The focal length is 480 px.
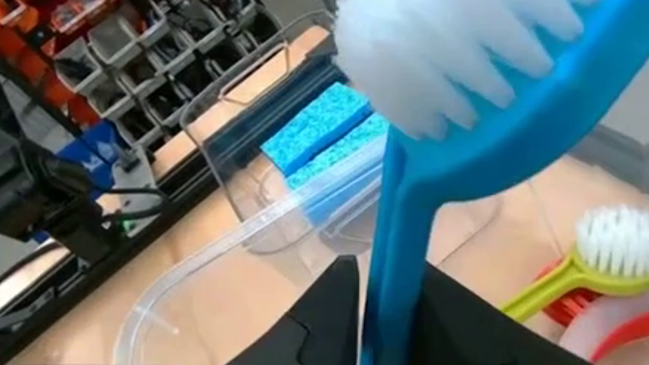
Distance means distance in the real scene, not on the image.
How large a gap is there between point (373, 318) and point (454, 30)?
0.169ft

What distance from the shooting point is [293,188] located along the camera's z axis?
0.392 meters

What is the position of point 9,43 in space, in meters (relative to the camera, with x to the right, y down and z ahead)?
(-1.268, -0.560, 1.925)

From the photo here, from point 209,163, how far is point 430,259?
26.3 cm

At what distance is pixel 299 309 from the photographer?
0.248ft

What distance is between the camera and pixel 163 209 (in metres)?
0.512

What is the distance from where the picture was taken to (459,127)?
0.235ft

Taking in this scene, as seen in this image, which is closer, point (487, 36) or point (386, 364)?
point (487, 36)

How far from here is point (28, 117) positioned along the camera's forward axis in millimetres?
2316

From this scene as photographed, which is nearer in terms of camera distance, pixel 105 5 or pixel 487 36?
pixel 487 36

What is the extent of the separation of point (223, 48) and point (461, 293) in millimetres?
2149

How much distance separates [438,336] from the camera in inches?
2.95

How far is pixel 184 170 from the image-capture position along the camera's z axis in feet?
1.777

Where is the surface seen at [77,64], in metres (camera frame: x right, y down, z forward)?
(-0.975, -0.467, 1.891)

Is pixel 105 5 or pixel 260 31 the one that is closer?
pixel 105 5

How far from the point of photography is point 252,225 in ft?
1.128

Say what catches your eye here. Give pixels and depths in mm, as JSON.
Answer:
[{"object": "yellow brush", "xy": [546, 284], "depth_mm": 235}]
